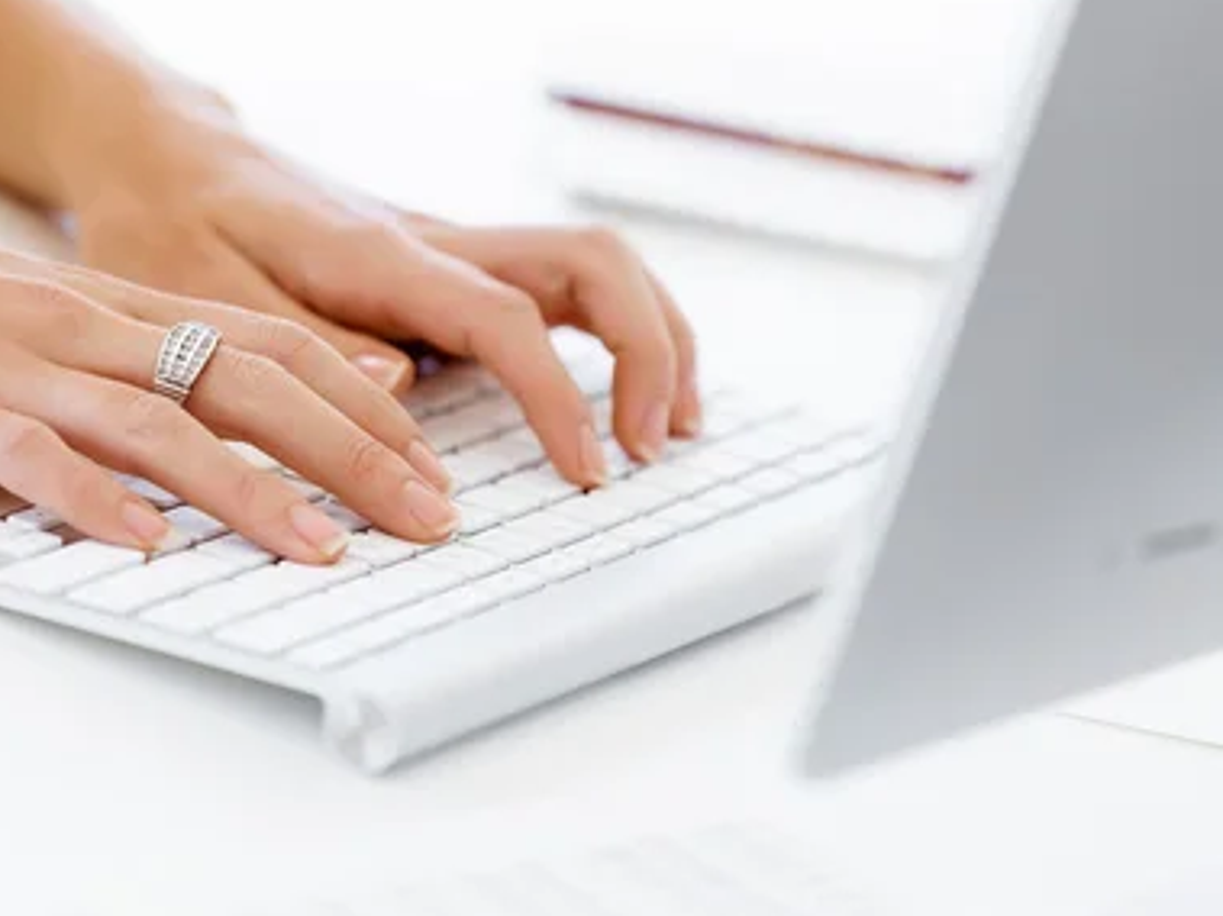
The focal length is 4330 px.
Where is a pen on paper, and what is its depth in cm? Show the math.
Position in the image: (763, 137)
Edge pixels: (553, 95), (972, 179)
Span in the image = sqrt((972 - 553)^2 + (179 - 95)^2) = 427 px
True span ≈ 12.0 cm
Distance = focal length * true span / span in the image = 4330 * 12.0 / 427 = 121.7 cm
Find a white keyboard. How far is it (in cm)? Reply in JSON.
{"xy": [459, 591], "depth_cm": 93.9}
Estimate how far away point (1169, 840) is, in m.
0.909
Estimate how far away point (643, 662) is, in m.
0.954
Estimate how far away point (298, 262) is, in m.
1.107
